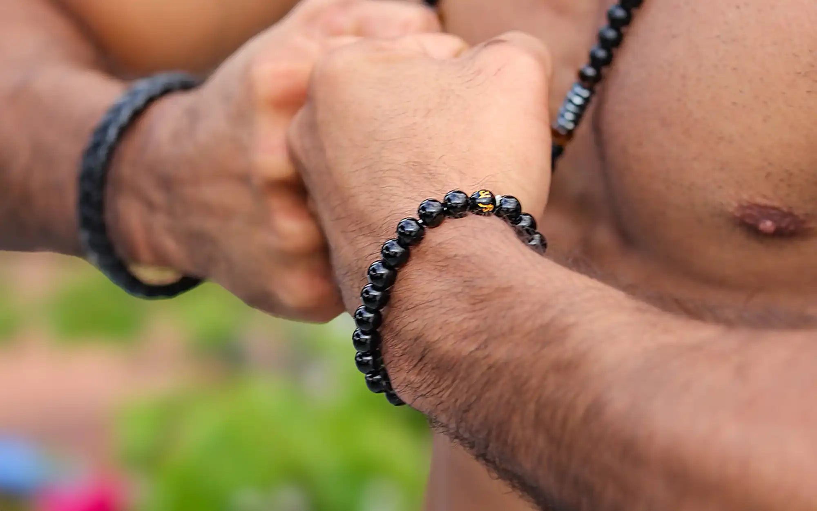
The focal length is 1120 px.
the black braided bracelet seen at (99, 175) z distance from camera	372 mm
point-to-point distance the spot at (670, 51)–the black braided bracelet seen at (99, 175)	188 mm
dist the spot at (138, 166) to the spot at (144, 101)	22 mm
